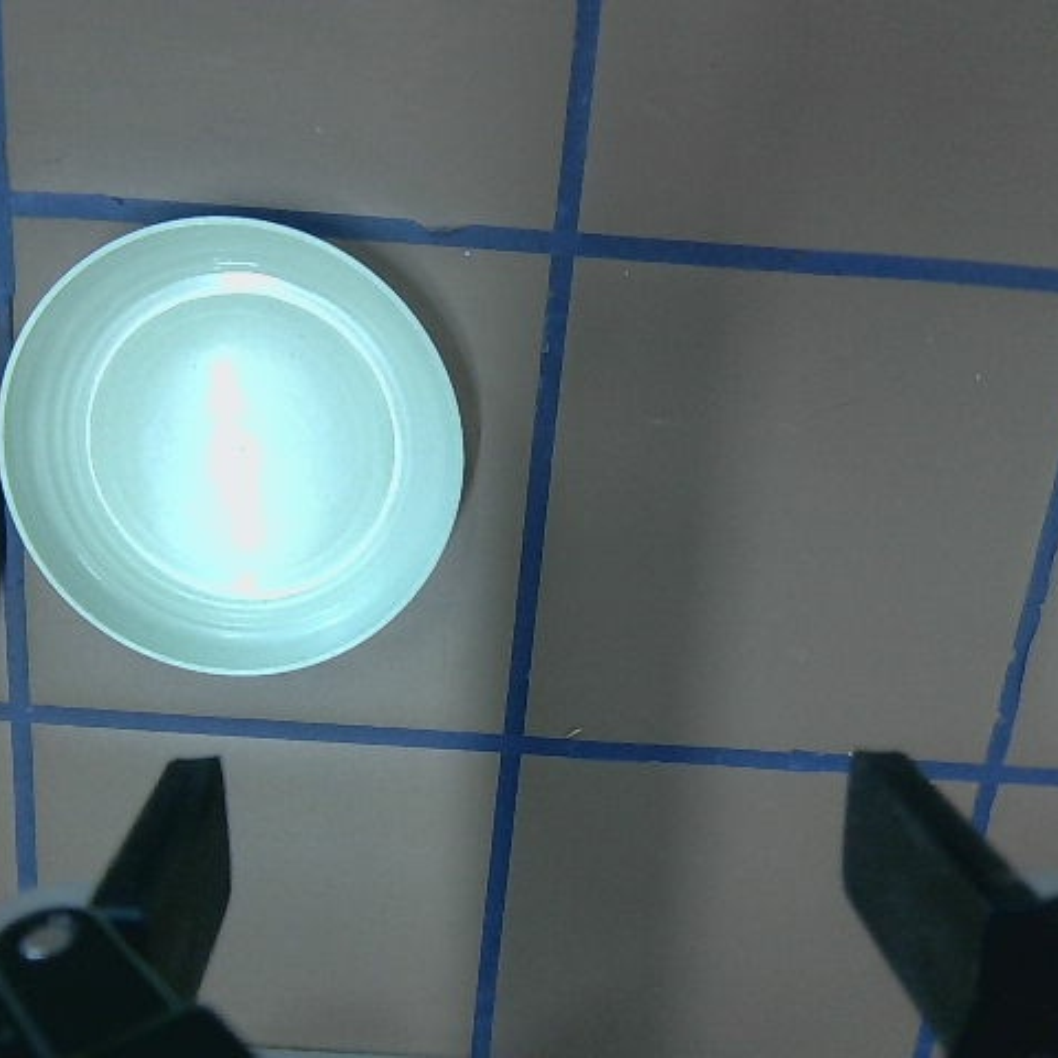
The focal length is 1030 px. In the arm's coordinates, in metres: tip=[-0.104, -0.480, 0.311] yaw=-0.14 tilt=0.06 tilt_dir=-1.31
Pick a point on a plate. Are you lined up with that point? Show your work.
Plate: pixel (230, 428)
Spot straight below the gripper: (485, 432)
Offset right in the picture ≈ -0.112 m
Offset up in the picture ≈ 0.005 m
Picture right, in the arm's axes = (cos(yaw), sin(yaw)) = (cos(-0.14), sin(-0.14)) = (0.990, -0.140)
Picture up, in the arm's axes = (-sin(yaw), cos(yaw)) = (0.140, 0.990)
Move = offset right × picture right + offset up × picture up = -0.112 × (0.990, -0.140) + 0.005 × (0.140, 0.990) = (-0.110, 0.021) m
Target = tip + move = (-0.104, -0.480) + (-0.110, 0.021) = (-0.214, -0.459) m
Distance to move = √((-0.110)² + 0.021²) = 0.112 m
Lined up (within 0.02 m)? 0.112 ≥ 0.02, so no
